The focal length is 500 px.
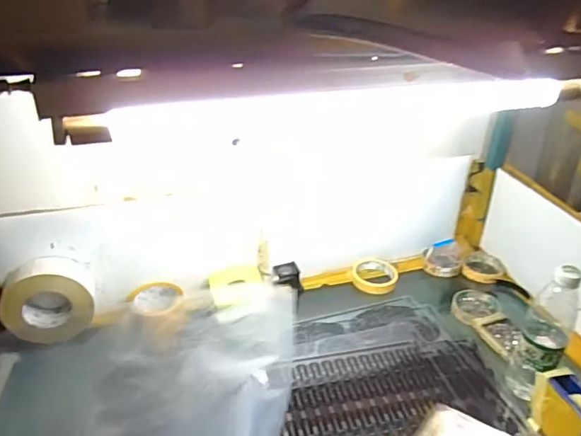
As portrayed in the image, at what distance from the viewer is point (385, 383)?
816 millimetres

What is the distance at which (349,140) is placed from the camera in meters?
1.211

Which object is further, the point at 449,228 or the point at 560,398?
the point at 449,228

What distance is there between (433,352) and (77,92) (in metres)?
0.714

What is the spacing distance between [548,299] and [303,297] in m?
0.464

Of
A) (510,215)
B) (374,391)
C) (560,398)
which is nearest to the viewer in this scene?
(560,398)

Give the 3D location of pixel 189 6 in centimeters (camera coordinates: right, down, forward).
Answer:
(-9.4, -19.7, 46.2)

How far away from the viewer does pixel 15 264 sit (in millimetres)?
830

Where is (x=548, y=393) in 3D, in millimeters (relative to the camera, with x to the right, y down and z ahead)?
(367, 251, 726)

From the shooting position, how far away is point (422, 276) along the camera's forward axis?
1.093 m

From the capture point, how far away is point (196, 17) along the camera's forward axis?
46.8 cm

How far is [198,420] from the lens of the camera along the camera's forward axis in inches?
25.88

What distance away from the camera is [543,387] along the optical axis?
0.738 meters

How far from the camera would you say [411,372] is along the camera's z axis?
0.838m

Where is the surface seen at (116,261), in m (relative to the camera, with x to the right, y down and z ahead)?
(-0.320, 0.080, 0.909)

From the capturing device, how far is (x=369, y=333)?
3.020 feet

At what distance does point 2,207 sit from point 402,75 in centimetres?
65.1

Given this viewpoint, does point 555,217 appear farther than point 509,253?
No

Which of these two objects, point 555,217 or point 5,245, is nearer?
point 5,245

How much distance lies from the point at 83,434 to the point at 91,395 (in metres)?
0.079

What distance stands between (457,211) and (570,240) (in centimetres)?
26.4

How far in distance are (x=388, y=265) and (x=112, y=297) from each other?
22.50 inches

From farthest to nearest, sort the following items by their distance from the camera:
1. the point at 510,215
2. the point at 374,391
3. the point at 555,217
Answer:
1. the point at 510,215
2. the point at 555,217
3. the point at 374,391
